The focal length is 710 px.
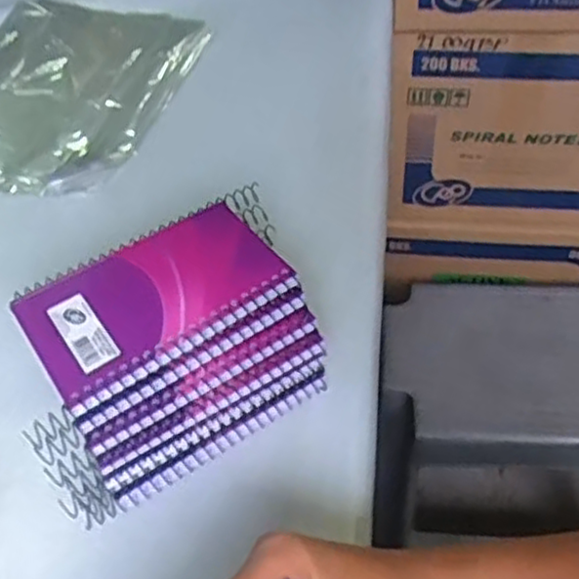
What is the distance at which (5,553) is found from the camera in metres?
0.373

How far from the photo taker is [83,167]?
563 mm

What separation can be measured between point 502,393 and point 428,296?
0.566 feet

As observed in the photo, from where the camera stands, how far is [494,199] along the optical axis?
3.059ft

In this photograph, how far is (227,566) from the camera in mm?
355

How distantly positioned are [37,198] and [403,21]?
16.99 inches

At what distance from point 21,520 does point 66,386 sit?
87 mm

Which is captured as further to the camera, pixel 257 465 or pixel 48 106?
pixel 48 106

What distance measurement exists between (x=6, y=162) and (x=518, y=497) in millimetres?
933

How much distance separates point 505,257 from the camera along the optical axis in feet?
3.268

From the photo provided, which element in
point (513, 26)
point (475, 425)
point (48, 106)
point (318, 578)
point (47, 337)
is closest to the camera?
point (318, 578)

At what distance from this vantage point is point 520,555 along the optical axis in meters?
0.312

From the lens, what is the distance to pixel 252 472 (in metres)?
0.386

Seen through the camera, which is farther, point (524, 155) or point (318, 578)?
point (524, 155)

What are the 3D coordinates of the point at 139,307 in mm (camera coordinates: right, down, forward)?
(-77, 9, 376)

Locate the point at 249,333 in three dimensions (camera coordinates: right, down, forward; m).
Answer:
(-0.020, 0.023, 0.373)

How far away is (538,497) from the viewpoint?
3.754 feet

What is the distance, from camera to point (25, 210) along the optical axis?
549 mm

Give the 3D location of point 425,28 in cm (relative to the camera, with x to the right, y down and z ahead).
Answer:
(14.7, -28.1, 75.2)

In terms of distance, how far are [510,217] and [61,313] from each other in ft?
2.335

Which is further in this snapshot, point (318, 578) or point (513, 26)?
point (513, 26)

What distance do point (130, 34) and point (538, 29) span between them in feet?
1.391

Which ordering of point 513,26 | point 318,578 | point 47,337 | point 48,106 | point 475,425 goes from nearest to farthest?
point 318,578, point 47,337, point 48,106, point 513,26, point 475,425
